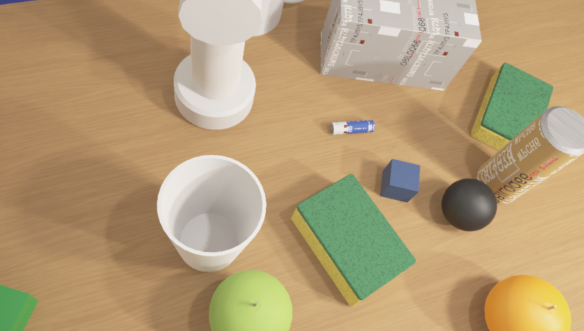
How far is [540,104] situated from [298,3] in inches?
12.86

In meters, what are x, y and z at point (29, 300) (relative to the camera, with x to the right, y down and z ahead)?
(-0.228, 0.117, 0.453)

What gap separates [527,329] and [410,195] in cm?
17.0

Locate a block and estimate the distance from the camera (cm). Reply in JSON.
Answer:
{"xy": [400, 180], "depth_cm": 55.4}

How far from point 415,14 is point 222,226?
30.9 cm

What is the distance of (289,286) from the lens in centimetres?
51.8

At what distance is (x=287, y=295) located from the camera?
461 millimetres

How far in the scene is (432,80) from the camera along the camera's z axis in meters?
0.64

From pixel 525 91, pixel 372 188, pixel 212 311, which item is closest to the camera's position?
pixel 212 311

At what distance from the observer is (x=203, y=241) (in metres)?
0.52

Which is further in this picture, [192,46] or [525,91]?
[525,91]

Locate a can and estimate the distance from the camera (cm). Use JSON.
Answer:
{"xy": [535, 153], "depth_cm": 50.6}

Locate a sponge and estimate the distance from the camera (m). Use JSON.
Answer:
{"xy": [510, 105], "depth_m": 0.624}

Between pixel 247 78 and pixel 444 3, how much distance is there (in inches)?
9.28

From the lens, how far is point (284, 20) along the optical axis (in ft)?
2.17

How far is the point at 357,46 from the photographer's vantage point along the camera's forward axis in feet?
1.92

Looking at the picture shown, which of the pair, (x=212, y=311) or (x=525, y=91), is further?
(x=525, y=91)

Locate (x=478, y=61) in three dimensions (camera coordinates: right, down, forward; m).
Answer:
(0.247, -0.137, 0.688)

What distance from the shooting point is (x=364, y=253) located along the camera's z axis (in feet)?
1.66

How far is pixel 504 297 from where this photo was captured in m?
0.49
